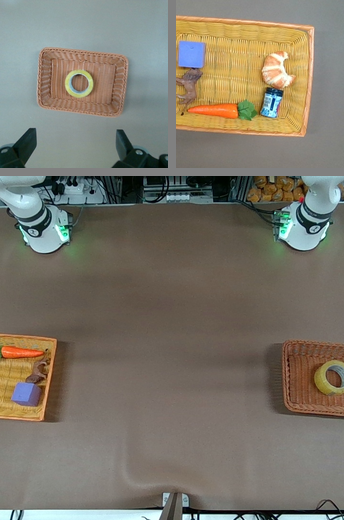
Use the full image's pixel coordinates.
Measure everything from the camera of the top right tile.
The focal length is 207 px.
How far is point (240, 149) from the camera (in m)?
0.611
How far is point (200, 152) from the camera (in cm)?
61.1
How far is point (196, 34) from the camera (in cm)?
54.6
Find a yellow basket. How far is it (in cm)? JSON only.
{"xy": [307, 79], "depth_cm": 53.0}
